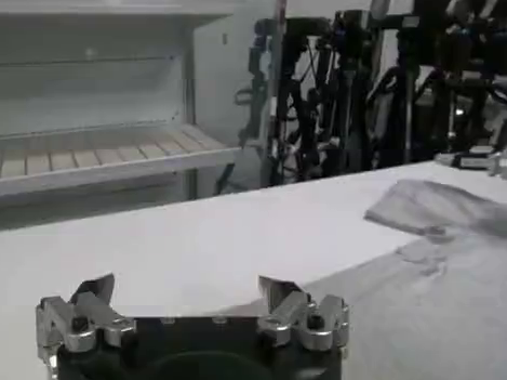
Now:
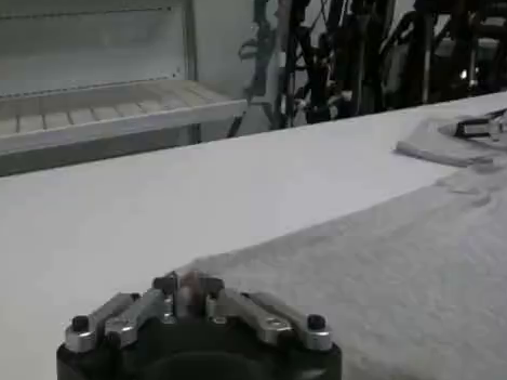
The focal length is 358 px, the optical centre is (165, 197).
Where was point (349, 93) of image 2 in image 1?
[337, 140]
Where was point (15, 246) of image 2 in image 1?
[31, 300]
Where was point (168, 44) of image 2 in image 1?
[168, 90]
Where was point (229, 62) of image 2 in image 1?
[225, 108]
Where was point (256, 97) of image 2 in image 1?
[250, 140]
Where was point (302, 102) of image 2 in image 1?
[292, 147]
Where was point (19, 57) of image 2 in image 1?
[29, 100]
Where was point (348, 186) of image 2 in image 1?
[320, 251]
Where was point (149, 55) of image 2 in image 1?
[151, 100]
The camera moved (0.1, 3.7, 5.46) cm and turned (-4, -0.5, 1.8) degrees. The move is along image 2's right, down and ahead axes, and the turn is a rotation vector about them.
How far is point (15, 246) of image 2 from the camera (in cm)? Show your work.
Match in image 1: (31, 300)
Lens distortion: small
With the camera's turn undone = (31, 300) rotated by (4, 0.5, -1.8) degrees = (40, 277)
Shift in y = 277 - 246 = 31 px
Pixels from centre = 277 - 197 = 80 px
Depth = (focal length * move down - pixels from centre * move ahead) / shift = (358 * 3.7 - 80 * 5.46) / 31 = (1324.6 - 436.8) / 31 = 887.8 / 31 = 28.6 cm
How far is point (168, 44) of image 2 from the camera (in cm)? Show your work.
Match in image 1: (168, 90)
Lens distortion: small
With the camera's turn undone = (168, 90) rotated by (4, 0.5, -1.8) degrees = (167, 62)
Shift in y = 62 - 44 = 18 px
Pixels from centre = 62 - 197 = -135 px
Depth = (focal length * move down - pixels from centre * move ahead) / shift = (358 * 3.7 - (-135) * 5.46) / 18 = (1324.6 - (-737.1)) / 18 = 2061.7 / 18 = 114.5 cm
